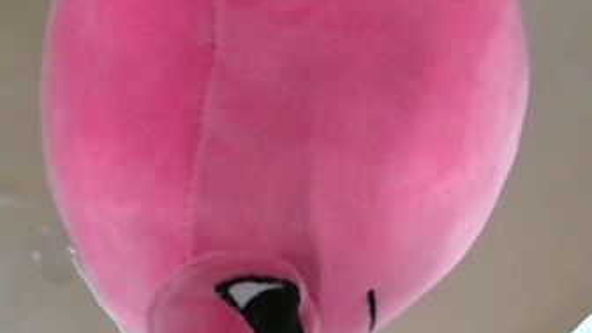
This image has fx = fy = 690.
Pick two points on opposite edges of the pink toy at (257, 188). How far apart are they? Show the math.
Real span: about 12.3 cm
Endpoints: (76, 248), (524, 100)
Apparent span = sqrt((524 - 76)^2 + (248 - 100)^2) = 472 px
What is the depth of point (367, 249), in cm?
16.0
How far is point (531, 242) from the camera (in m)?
0.848
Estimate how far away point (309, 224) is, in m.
0.154
